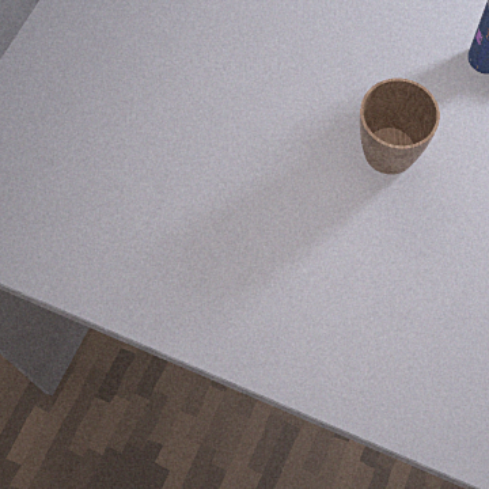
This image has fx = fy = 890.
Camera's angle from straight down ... 21 deg
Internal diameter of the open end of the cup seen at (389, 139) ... 0.092 m
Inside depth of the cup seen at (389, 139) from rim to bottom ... 0.098 m
